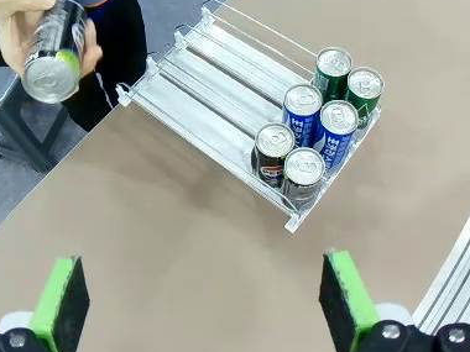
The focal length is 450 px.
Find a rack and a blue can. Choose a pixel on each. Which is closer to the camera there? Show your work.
Rack: pixel (218, 87), depth ≈ 76.6 cm
Blue can: pixel (303, 96), depth ≈ 58.2 cm
Compare the depths: 58.2 < 76.6
Answer: blue can
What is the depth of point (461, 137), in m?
0.672
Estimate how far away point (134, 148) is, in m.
0.732
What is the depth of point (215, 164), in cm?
70.5
